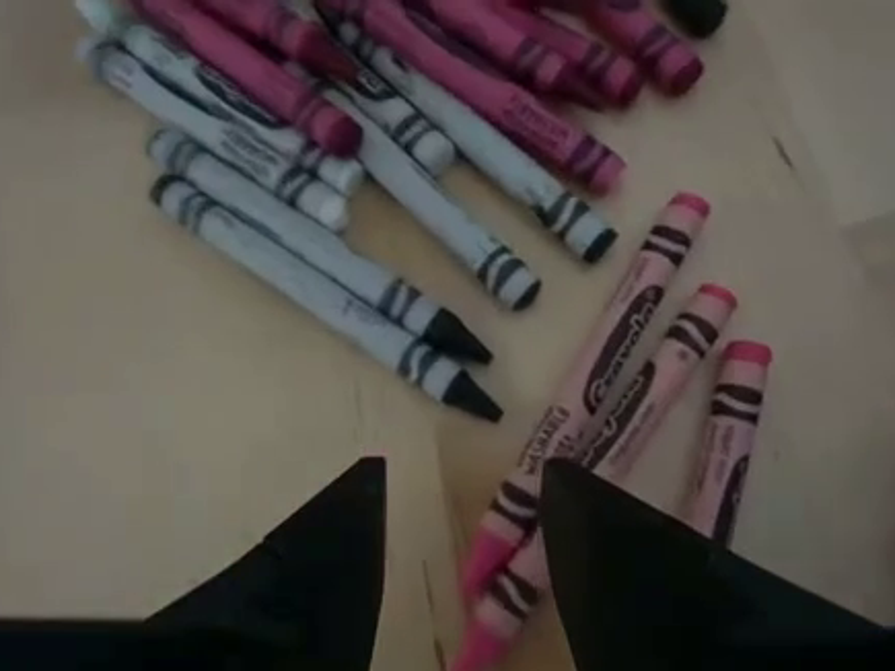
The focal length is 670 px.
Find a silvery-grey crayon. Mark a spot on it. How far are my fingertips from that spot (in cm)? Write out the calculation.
Where the fingertips would meet: at (472, 493), depth ~ 11.0 cm
Silvery-grey crayon: at (243, 239), depth ~ 14.4 cm
Ahead = object depth - fingertip depth = 14.4 - 11.0 = 3.4 cm
Right of the fingertips ~ -4.6 cm
Down from the fingertips ~ -4.8 cm
Distance = sqrt(ahead**2 + right**2 + down**2) = sqrt(3.4**2 + (-4.6)**2 + (-4.8)**2) = 7.5 cm
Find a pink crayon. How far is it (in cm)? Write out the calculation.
Position in the image: (509, 523)
Opposite edges: (465, 598), (695, 196)
Size in the image = sqrt((695 - 465)**2 + (598 - 196)**2) = 463 px
True size ~ 9.3 cm
Distance = focal length * true size / size in the image = 670 * 9.3 / 463 = 13.5 cm
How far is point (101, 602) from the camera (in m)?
0.14
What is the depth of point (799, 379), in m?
0.13
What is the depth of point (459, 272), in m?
0.14
